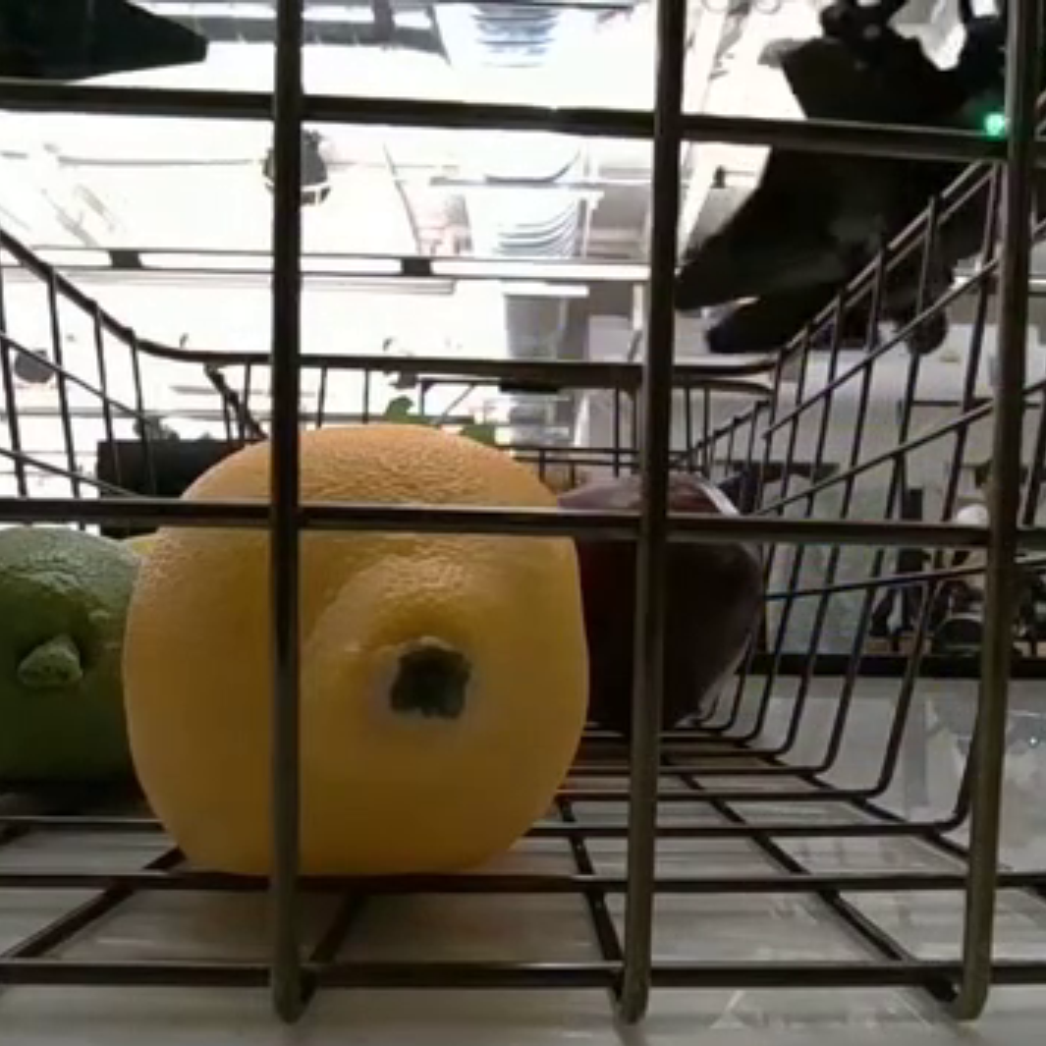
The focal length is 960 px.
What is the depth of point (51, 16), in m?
0.451
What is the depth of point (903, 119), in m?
0.366
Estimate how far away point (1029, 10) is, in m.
0.363
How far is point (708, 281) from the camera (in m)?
0.374
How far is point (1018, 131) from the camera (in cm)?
33.9
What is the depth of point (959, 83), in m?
0.357
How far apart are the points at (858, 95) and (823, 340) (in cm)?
13.6
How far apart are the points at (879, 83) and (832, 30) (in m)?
0.066
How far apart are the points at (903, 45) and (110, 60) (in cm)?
35.6
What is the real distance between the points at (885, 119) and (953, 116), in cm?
7.3
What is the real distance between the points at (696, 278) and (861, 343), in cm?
9.4
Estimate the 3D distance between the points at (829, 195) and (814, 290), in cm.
12.9
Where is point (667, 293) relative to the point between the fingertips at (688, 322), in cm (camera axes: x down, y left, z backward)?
-0.5, 1.2, 3.0
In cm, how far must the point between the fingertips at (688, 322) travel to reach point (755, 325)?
3.7
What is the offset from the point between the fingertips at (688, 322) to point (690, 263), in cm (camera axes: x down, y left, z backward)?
-1.5, 0.4, 3.8
